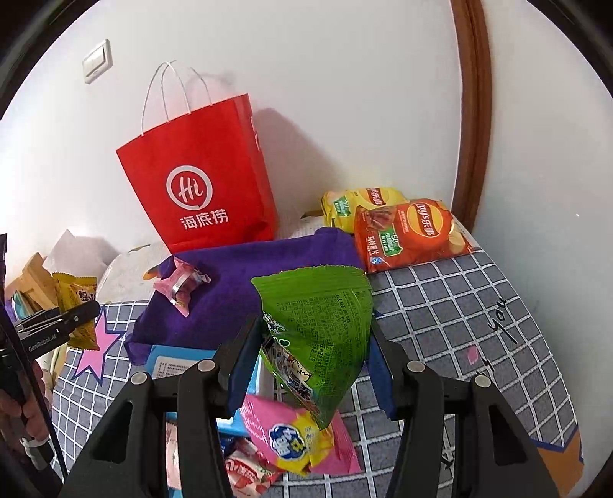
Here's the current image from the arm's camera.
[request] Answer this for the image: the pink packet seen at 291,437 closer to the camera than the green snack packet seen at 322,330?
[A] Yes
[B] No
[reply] B
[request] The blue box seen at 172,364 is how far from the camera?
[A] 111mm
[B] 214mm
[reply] B
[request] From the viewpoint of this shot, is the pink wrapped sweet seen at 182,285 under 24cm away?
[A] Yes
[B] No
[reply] B
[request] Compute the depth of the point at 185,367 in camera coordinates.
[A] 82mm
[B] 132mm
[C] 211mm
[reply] C
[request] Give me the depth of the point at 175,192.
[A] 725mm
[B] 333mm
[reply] B
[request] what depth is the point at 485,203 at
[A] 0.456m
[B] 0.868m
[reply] A
